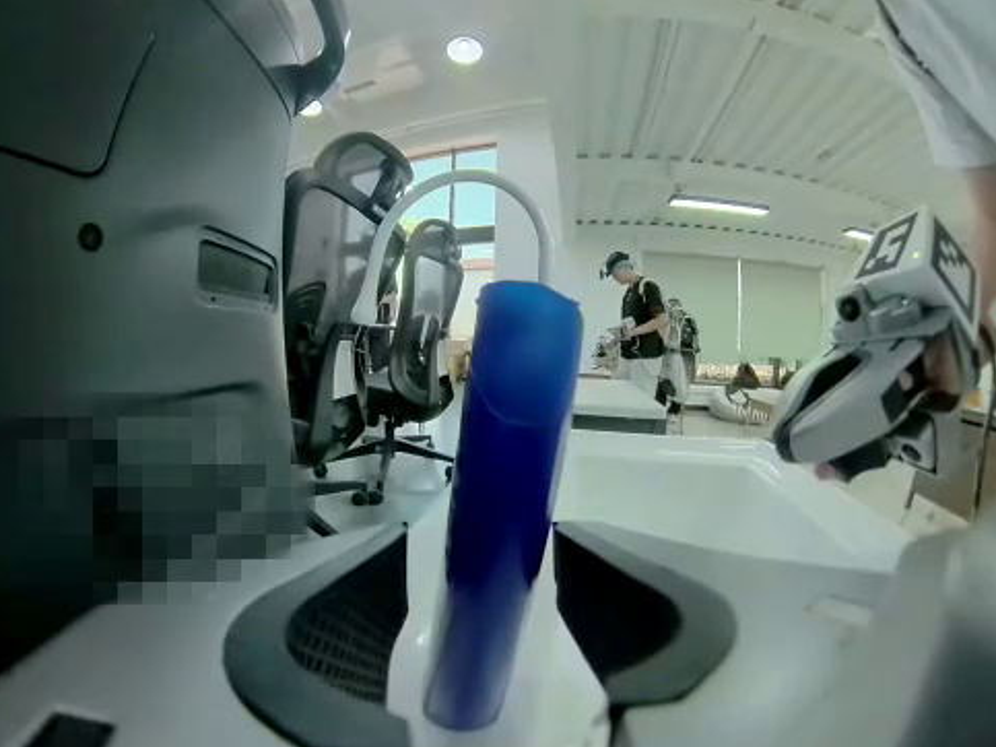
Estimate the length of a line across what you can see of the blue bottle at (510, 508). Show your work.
Real size ~ 2.9 cm
Edge pixels: (451, 500), (551, 514)
Size in pixels = sqrt((551 - 451)**2 + (514 - 500)**2) = 101 px
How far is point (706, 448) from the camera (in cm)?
43.8
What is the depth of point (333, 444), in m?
0.79
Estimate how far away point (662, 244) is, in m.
4.37
